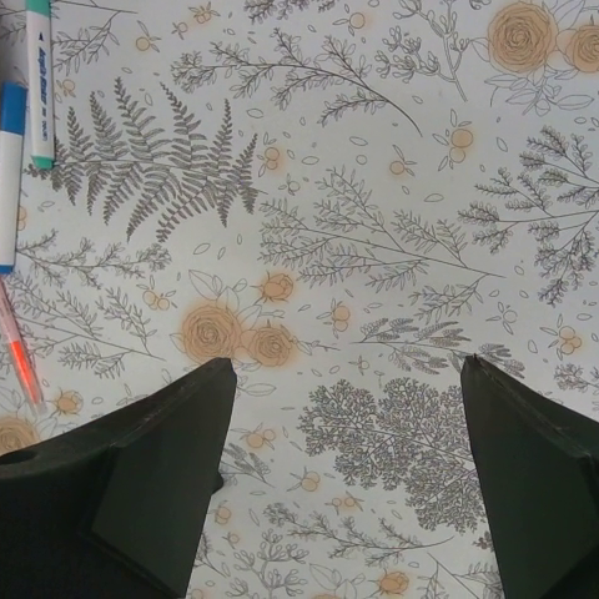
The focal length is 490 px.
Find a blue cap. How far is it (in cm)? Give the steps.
Location: (14, 94)
Edge pixels: (13, 82), (13, 132)
Size in pixels = 132 - 82 = 50 px
Physical size: about 3.0 cm
Distance from the camera = focal length * physical size / size in pixels = 490 * 3.0 / 50 = 29.4 cm
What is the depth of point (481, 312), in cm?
30.8
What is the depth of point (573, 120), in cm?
28.7
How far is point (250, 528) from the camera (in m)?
0.343
